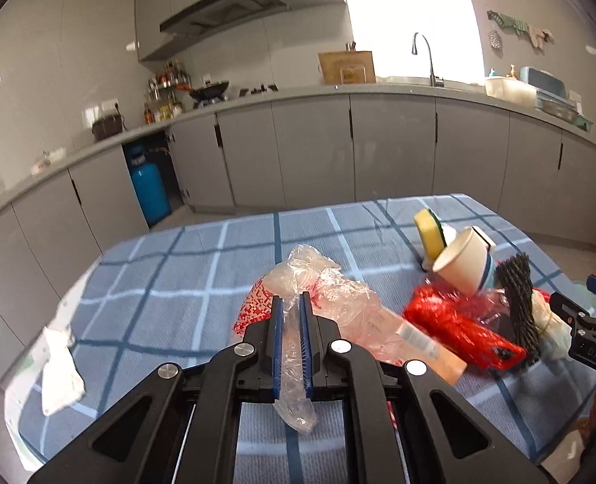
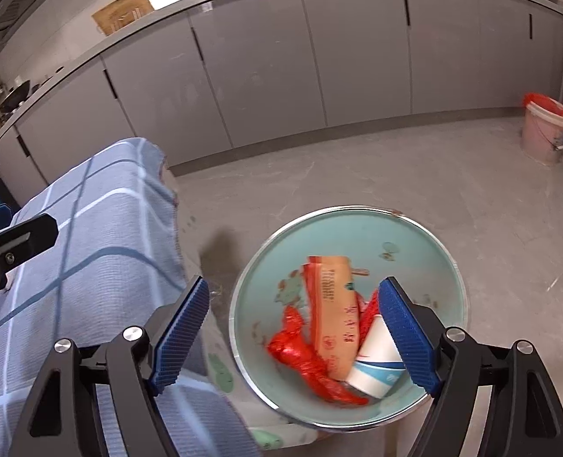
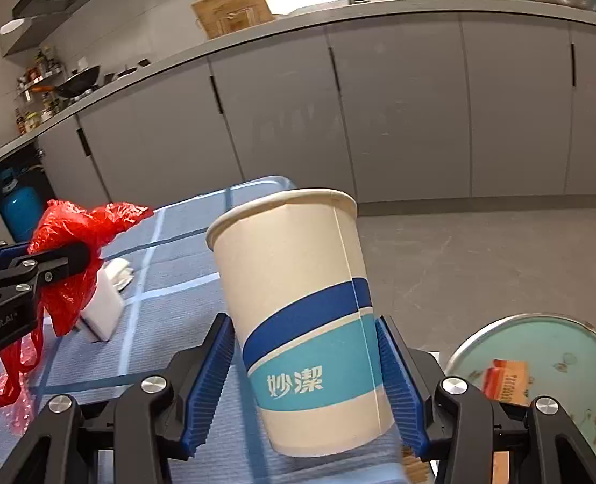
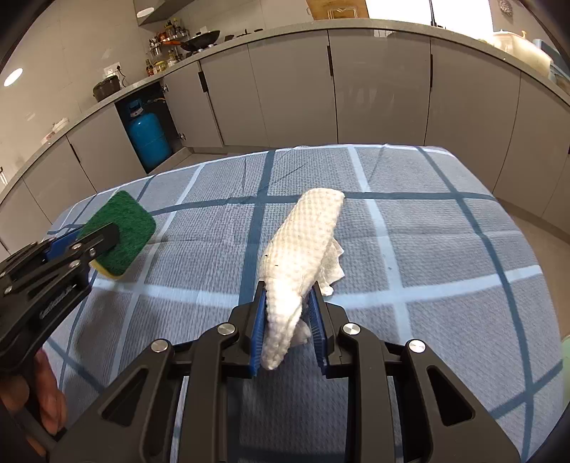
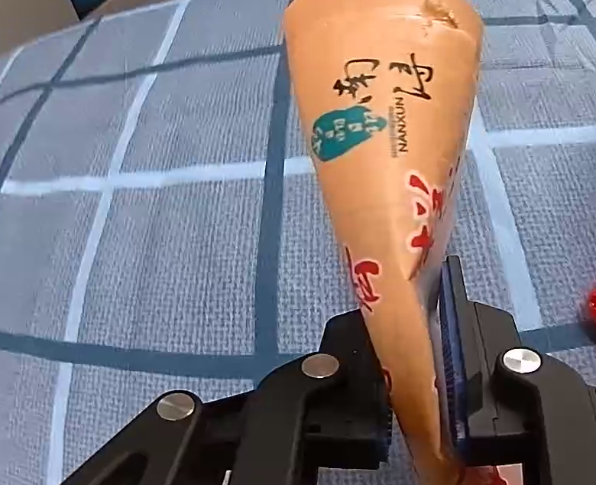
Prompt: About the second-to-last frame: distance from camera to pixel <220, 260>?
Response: around 17.1 centimeters

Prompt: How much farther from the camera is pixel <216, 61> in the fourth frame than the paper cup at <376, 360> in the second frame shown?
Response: 68.1 centimeters

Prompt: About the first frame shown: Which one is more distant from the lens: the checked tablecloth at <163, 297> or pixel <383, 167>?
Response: pixel <383, 167>

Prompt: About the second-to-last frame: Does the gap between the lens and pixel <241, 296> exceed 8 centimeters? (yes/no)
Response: yes

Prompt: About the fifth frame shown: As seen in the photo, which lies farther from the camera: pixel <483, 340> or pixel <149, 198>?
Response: pixel <149, 198>

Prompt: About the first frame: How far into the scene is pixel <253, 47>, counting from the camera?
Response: around 147.1 centimeters

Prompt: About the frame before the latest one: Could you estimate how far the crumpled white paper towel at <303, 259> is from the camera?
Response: around 11.1 centimeters

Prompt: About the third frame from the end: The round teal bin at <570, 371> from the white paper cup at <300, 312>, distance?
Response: around 37.5 centimeters

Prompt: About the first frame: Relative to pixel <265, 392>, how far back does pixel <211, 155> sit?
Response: around 143.5 centimeters

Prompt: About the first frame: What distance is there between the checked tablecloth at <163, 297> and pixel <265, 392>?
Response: around 32.6 centimeters

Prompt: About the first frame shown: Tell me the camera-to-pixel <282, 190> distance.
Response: around 147.2 centimeters

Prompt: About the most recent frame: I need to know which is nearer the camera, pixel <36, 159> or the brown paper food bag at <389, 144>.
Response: the brown paper food bag at <389, 144>

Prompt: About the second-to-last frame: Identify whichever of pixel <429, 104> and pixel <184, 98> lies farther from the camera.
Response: pixel <184, 98>

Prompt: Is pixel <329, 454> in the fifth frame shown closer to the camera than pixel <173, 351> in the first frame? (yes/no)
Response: yes

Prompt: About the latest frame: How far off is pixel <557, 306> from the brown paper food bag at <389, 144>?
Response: around 12.6 centimeters

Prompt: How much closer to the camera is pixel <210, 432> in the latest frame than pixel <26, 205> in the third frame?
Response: 138.0 centimeters

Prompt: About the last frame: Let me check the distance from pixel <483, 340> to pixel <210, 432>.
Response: around 5.4 centimeters

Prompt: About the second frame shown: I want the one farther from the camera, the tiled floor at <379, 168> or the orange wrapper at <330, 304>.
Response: the tiled floor

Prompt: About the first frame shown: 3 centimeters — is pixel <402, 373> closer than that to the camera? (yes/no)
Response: no

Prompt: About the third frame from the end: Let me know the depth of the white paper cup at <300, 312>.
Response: around 9.8 centimeters

